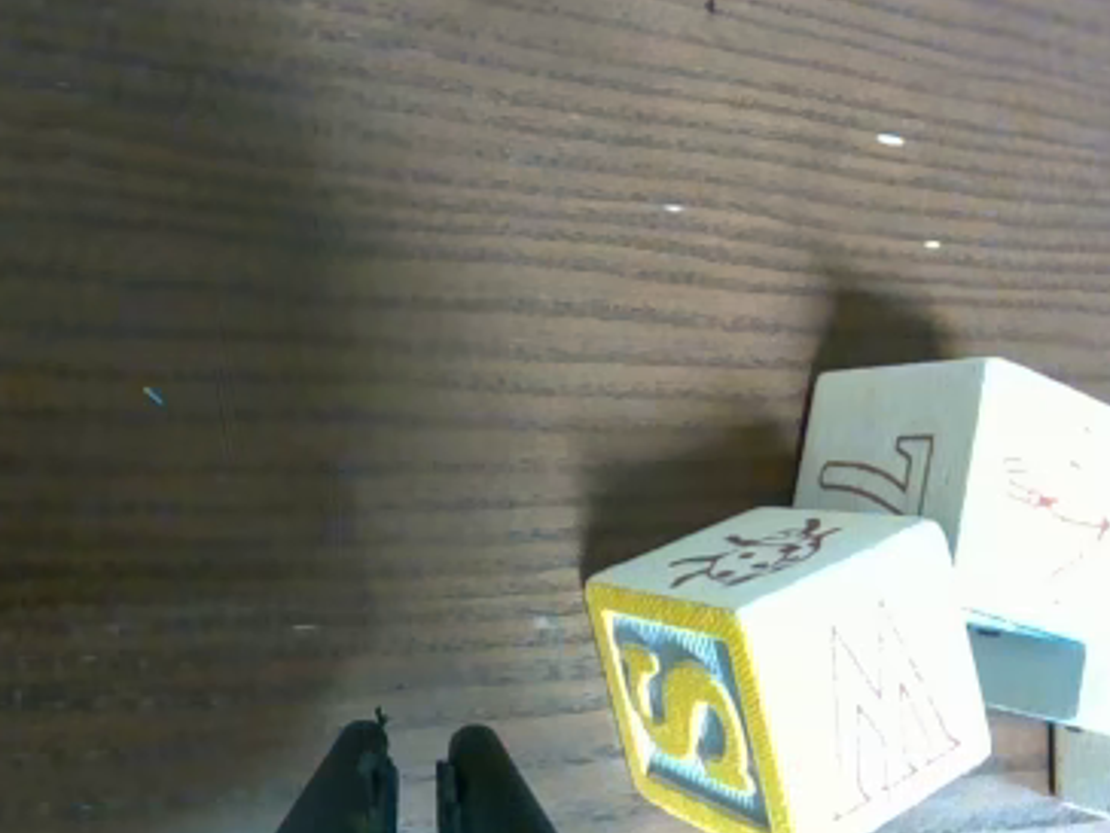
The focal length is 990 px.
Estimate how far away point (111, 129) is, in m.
0.107
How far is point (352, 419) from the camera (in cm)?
11.7
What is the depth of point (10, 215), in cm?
10.3
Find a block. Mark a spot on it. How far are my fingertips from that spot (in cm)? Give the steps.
Where the fingertips would meet: pixel (409, 776), depth ≈ 9.5 cm
Block: pixel (782, 636), depth ≈ 10.5 cm
Forward = object depth - fingertip depth = 10.5 - 9.5 = 1.0 cm
Right of the fingertips ≈ 3.9 cm
Down from the fingertips ≈ -1.1 cm
Straight-line distance = √(forward² + right² + down²) = √(1.0² + 3.9² + (-1.1)²) = 4.2 cm
